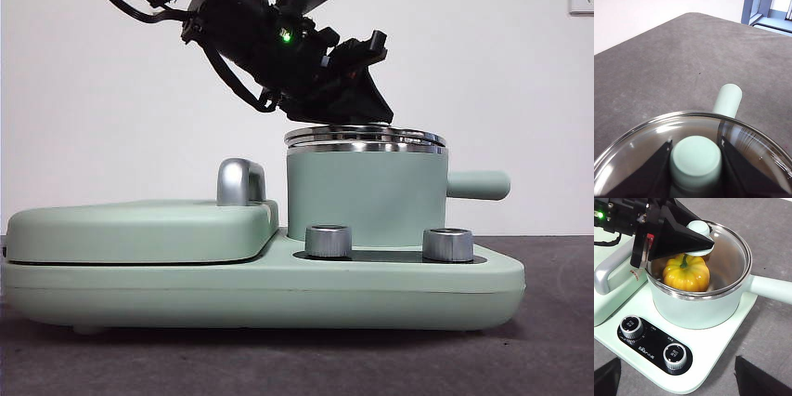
Aligning the TCP with the steamer at pixel x=696, y=313 requires a shift to the right.
From the viewpoint of this photo, the steamer at pixel x=696, y=313 is 0.31m away.
Measured sideways from the fingers, the position of the lid at pixel x=730, y=246 is 0.08m right.
The remaining forward travel before the fingers are even with the lid at pixel x=730, y=246 is 0.25m.
Relative to the gripper's fingertips, the pumpkin at pixel x=685, y=275 is positioned 0.01m right, 0.00m up and 0.24m forward.
